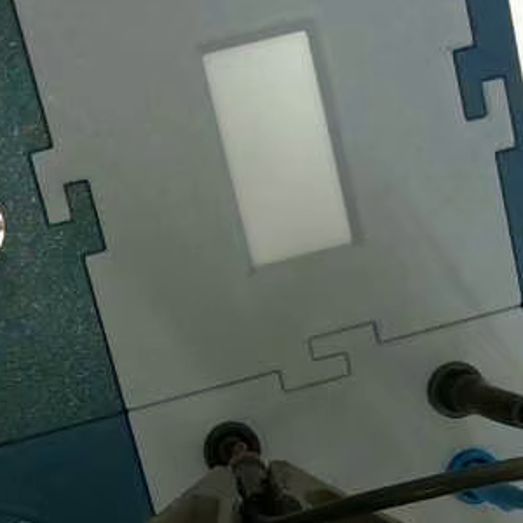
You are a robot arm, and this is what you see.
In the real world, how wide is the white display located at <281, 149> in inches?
1.0

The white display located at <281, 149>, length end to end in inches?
1.9

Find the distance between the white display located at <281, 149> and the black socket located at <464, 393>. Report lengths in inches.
2.8

